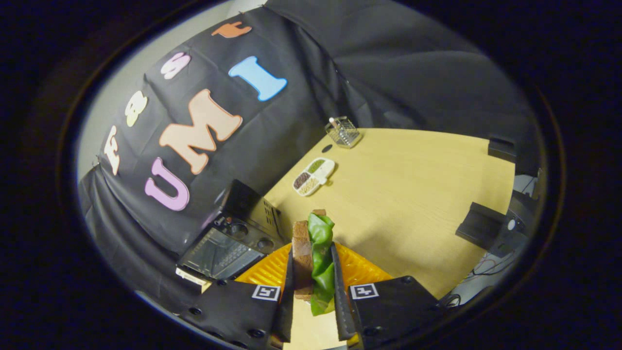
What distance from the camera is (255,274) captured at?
79mm

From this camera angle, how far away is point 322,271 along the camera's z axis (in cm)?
9.6

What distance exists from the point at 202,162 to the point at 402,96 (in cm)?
100.7

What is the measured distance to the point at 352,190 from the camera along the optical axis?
35.9cm

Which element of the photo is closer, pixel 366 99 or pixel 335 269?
pixel 335 269

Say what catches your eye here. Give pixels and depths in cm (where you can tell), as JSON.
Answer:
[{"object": "wooden table", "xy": [413, 184], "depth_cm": 25.3}, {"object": "green lettuce leaf", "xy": [321, 233]}, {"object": "pale handle", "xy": [192, 277]}, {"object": "black toaster oven", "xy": [233, 233], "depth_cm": 25.9}, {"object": "wire basket", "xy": [343, 131]}, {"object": "knob panel", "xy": [253, 236], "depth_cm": 28.0}]

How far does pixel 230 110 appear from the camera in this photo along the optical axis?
572 mm

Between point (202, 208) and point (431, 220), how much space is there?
3.045 feet

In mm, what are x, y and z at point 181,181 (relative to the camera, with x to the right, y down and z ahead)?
(-674, 1, 597)

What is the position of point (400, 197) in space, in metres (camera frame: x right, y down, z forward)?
(0.154, 0.032, 0.256)

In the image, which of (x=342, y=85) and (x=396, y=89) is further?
(x=342, y=85)

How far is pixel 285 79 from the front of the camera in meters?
0.592

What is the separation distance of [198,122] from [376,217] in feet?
2.581

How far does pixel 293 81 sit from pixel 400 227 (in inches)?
30.47

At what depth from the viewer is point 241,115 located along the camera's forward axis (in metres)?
0.600

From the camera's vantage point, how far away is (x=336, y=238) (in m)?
0.282

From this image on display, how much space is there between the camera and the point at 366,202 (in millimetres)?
304
